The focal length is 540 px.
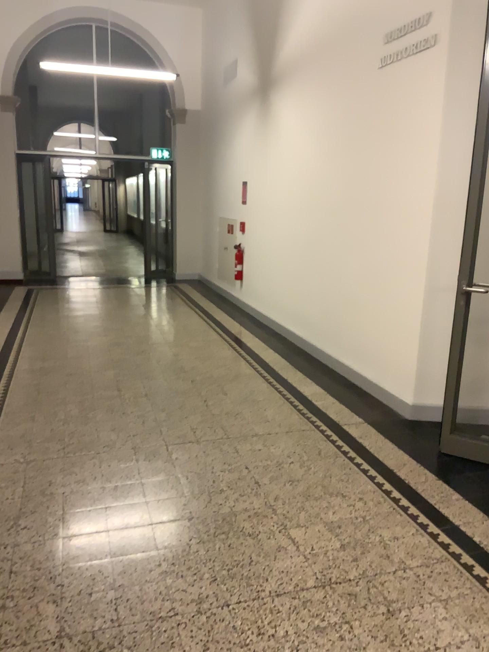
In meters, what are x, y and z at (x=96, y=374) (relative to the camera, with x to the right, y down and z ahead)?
(-1.25, 0.47, 4.62)

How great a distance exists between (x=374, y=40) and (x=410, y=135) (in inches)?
37.1

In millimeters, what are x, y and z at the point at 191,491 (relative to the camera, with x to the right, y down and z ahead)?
(-274, 904, 2846)

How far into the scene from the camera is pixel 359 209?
4496mm

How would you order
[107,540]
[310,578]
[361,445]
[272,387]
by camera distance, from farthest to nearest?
[272,387] > [361,445] > [107,540] > [310,578]

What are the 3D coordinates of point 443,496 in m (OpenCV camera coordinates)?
(1.05, 0.94, 2.86)

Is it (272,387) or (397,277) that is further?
(272,387)

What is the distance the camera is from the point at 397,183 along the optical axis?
3.95 meters

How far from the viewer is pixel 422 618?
79.9 inches

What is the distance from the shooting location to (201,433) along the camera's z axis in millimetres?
3559

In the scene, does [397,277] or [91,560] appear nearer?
[91,560]

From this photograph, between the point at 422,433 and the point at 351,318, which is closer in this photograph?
the point at 422,433

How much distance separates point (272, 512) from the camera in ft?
8.81

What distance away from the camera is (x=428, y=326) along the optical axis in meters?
3.79

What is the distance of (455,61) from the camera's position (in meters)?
3.43

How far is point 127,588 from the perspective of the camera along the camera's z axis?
213 centimetres

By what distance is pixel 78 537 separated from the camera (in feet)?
8.00

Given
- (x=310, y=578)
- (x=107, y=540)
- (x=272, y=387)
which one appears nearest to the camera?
(x=310, y=578)

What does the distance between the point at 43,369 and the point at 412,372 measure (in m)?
3.06

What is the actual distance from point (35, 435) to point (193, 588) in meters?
1.76

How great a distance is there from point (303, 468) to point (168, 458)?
79 cm

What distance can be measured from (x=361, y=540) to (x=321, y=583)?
0.37 metres

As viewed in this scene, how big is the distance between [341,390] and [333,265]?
3.89 ft
